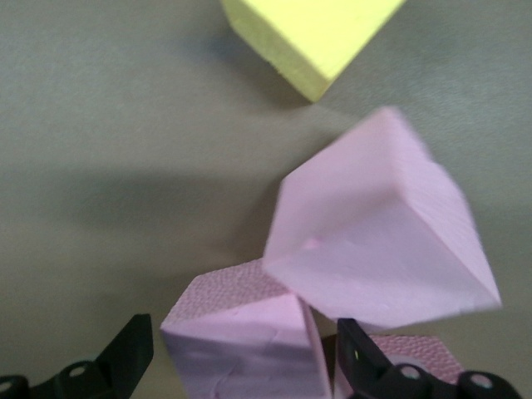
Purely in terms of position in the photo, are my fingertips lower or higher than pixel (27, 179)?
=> lower
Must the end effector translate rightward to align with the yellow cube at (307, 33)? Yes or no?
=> yes
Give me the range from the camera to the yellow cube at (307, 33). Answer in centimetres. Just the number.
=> 11.0
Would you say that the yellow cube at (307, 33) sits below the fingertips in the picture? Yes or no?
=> no
